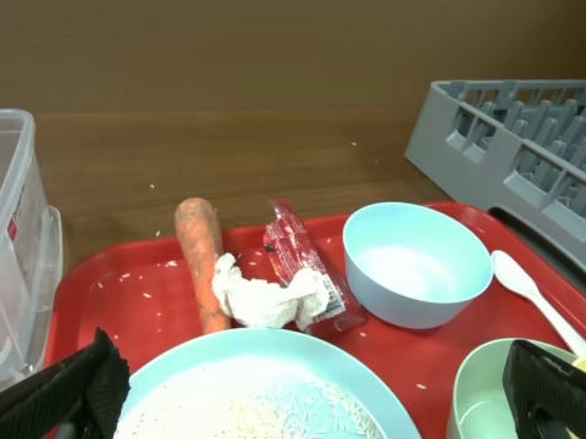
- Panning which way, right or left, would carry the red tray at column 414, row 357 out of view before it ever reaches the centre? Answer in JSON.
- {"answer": "left"}
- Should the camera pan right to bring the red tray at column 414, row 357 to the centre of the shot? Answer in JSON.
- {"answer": "yes"}
